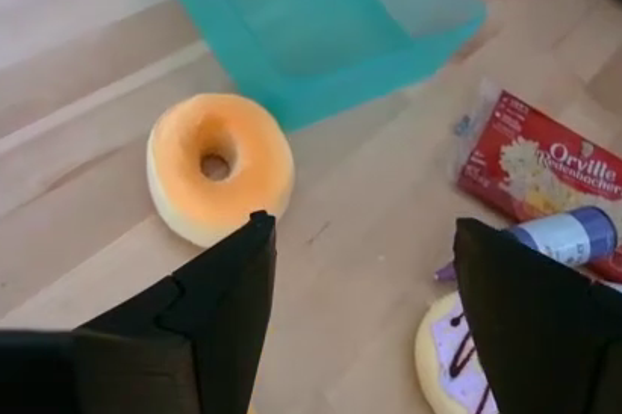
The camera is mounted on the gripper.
Input: Going to the red popcorn packet at pixel (533, 168) and then back again, does the gripper move rightward first, in the camera's view?
Output: yes
Input: A card covers exactly one half of the image, left or right. Which half must it be if the orange-glazed donut is hidden?
Output: left
Input: With x increasing rightward in the image, would sorting the list [the orange-glazed donut, the red popcorn packet at pixel (533, 168)] by descending x leave it unchanged?
Output: no
